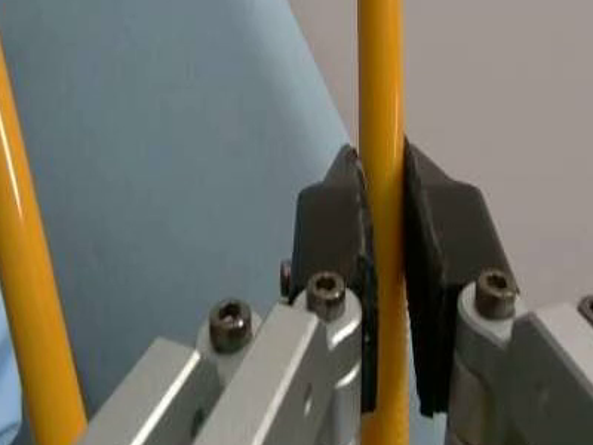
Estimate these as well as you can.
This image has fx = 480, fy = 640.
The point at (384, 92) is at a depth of 11.7 centimetres.
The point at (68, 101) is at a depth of 58.6 centimetres.
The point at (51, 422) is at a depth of 11.8 centimetres.
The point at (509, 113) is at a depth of 60.3 centimetres.
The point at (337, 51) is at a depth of 64.7 centimetres.
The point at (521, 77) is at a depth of 59.6 centimetres.
